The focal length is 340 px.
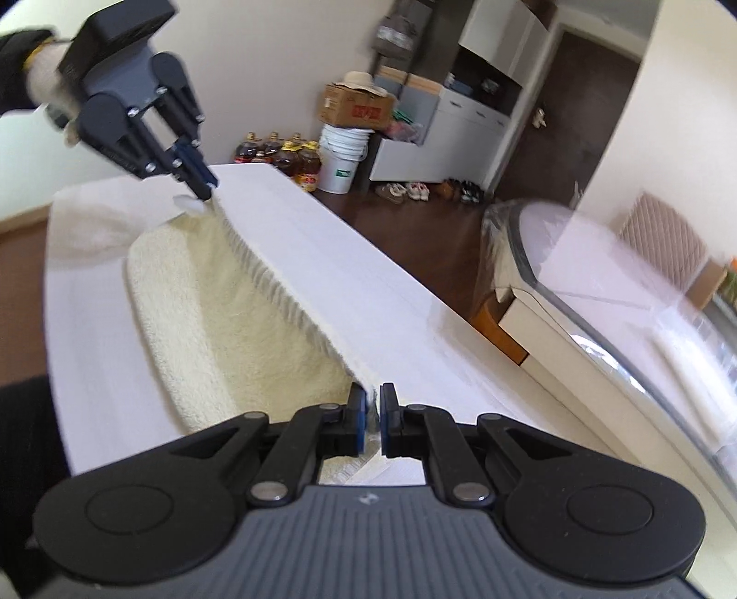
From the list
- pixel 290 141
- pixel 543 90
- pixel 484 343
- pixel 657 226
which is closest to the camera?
pixel 484 343

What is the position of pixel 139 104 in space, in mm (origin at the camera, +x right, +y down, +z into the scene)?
(-187, -167, 189)

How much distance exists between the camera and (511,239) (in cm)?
34.1

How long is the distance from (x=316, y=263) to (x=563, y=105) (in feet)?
10.945

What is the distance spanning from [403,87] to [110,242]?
247.4cm

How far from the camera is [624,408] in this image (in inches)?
9.35

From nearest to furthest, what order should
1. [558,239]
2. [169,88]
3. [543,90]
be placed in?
[169,88] < [558,239] < [543,90]

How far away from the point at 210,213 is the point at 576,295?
0.359m

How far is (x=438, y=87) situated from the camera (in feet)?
6.413

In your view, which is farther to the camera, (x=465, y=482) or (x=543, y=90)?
(x=543, y=90)

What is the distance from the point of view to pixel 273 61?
146.7 centimetres

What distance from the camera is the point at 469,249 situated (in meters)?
2.132

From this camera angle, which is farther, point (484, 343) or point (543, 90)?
point (543, 90)

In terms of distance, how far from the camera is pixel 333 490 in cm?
5.7

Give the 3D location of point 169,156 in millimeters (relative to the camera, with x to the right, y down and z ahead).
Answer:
(-165, -128, 224)

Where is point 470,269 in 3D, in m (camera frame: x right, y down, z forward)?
(0.573, -0.251, 1.920)

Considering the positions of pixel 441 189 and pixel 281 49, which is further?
pixel 441 189

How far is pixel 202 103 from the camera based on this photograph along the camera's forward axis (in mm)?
1390

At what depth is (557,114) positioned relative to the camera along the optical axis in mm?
2472

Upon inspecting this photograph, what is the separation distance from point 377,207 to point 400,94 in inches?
36.72

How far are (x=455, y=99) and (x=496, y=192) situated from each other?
127.9cm

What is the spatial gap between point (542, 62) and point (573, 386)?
3.390 metres

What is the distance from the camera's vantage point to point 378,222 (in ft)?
6.568
